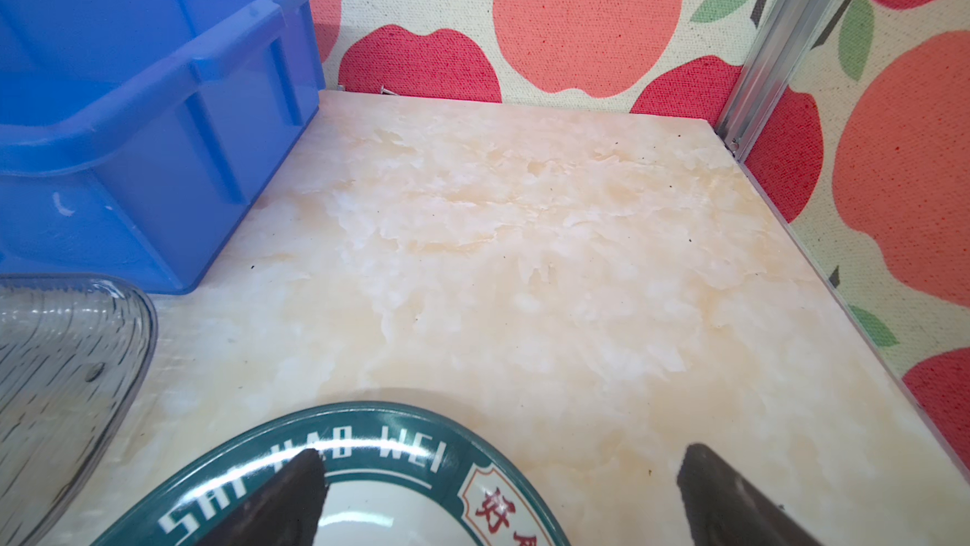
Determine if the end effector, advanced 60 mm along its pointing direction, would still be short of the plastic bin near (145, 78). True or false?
true
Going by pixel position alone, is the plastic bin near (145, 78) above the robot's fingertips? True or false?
true
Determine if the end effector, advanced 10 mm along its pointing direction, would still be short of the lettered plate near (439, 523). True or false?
true
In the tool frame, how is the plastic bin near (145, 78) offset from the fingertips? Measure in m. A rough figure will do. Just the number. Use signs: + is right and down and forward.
[-0.15, -0.08, 0.11]
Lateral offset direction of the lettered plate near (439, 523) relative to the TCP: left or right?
left
